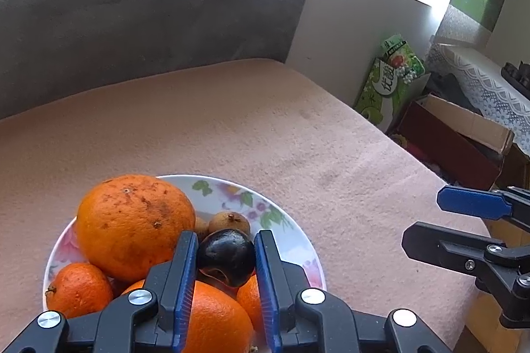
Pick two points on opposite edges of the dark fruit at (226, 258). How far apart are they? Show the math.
True size ≈ 2.0 cm
Opposite edges: (216, 279), (240, 231)
Apparent size = √((240 − 216)² + (279 − 231)²) = 54 px
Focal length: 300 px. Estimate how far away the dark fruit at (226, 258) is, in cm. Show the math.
Depth = focal length × true size ÷ apparent size = 300 × 2.0 ÷ 54 = 11.1 cm
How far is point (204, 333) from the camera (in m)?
0.117
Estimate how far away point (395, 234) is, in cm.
25.4
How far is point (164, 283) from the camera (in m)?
0.086
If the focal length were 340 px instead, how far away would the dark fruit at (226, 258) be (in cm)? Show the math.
Depth = focal length × true size ÷ apparent size = 340 × 2.0 ÷ 54 = 12.6 cm
